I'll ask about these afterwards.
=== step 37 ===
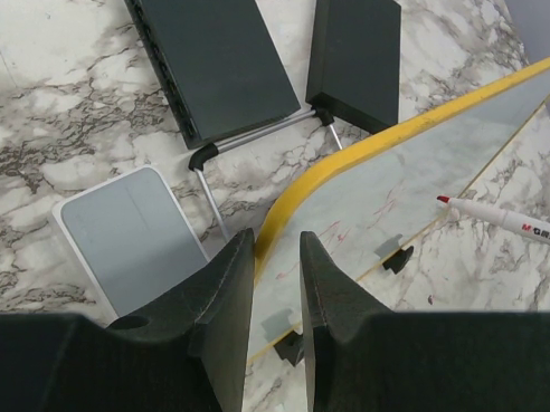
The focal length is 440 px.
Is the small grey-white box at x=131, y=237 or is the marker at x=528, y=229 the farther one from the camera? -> the small grey-white box
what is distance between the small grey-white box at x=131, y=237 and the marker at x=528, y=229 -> 22.0 cm
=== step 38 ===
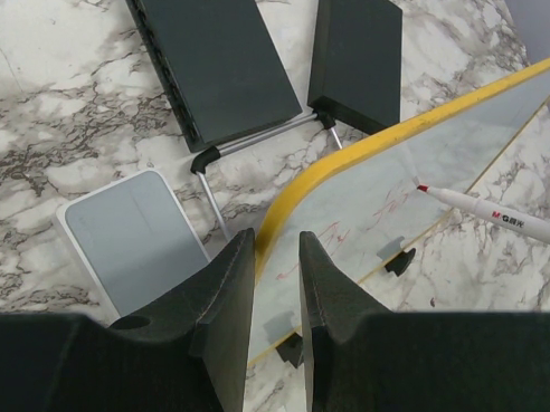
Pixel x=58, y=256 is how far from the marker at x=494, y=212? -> 24.8 cm
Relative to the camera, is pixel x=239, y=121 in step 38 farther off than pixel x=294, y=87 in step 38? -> no
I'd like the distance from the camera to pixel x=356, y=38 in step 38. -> 42.2 cm
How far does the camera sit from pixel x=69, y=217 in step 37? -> 25.7 cm
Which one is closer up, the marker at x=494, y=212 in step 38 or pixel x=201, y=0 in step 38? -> the marker at x=494, y=212 in step 38
